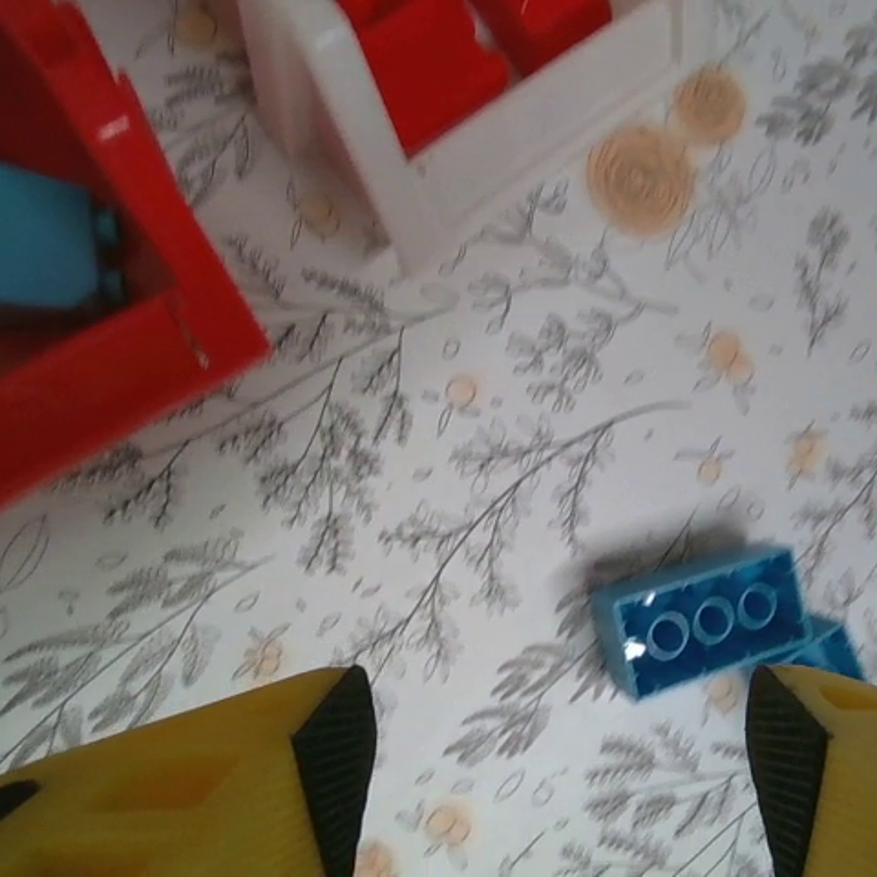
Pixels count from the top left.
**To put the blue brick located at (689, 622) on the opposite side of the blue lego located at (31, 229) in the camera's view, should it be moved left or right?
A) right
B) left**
B)

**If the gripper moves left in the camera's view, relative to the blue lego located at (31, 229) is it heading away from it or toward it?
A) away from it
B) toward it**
B)

